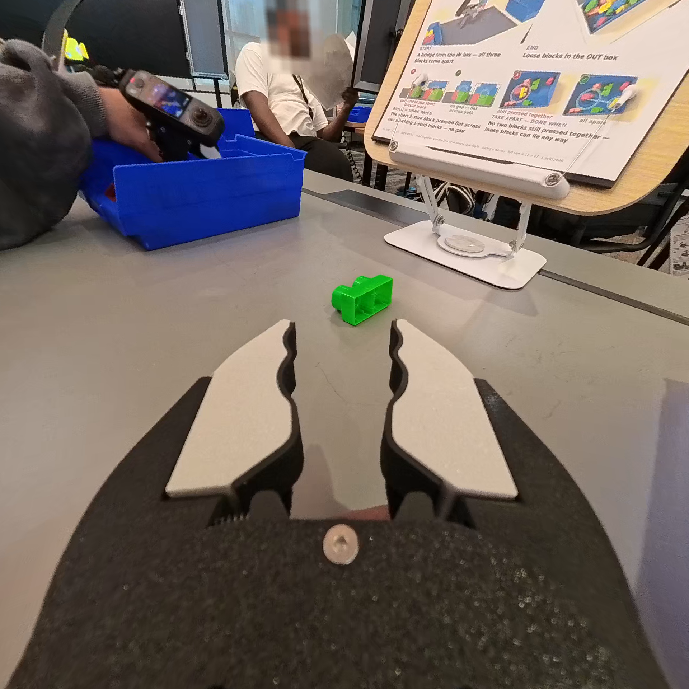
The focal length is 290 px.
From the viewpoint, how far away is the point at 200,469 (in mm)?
65

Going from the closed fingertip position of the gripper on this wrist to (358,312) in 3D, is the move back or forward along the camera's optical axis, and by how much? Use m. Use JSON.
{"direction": "forward", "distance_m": 0.168}

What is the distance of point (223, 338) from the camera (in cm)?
26.9

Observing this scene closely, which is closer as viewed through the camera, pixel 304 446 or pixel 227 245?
pixel 304 446

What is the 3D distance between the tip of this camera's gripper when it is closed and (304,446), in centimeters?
9.7

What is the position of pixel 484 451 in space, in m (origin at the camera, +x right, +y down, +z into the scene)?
(0.034, 0.026, 0.069)

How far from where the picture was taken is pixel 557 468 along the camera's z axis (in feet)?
0.216

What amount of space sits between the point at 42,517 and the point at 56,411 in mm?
76

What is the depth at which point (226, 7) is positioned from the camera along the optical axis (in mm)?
4031

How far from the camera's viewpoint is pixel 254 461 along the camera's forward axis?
6.7 centimetres

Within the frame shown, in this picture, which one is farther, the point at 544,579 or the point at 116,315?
the point at 116,315

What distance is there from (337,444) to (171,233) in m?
0.376

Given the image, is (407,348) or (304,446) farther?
(304,446)

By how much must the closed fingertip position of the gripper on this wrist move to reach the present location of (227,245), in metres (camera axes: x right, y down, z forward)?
(-0.171, -0.135, 0.280)

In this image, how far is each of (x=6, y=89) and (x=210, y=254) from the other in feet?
0.761

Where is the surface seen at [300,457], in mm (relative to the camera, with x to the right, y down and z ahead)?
(-12, 31, 79)

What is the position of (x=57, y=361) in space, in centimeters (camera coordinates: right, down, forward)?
(-23.3, 1.4, 23.4)

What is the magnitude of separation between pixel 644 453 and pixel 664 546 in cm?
6.8

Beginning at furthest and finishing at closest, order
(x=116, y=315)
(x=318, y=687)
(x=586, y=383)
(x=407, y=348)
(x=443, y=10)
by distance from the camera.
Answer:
(x=443, y=10) → (x=116, y=315) → (x=586, y=383) → (x=407, y=348) → (x=318, y=687)

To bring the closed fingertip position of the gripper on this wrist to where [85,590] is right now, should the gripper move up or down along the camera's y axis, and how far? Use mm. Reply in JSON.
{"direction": "down", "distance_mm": 50}

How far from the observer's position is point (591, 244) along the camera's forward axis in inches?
52.63

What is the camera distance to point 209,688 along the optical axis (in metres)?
0.036

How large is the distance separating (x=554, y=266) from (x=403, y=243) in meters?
0.238

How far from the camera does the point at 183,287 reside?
331 millimetres

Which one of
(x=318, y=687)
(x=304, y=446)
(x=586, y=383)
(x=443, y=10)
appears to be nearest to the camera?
(x=318, y=687)

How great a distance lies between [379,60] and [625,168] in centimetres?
106.9

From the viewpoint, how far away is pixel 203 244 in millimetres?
421
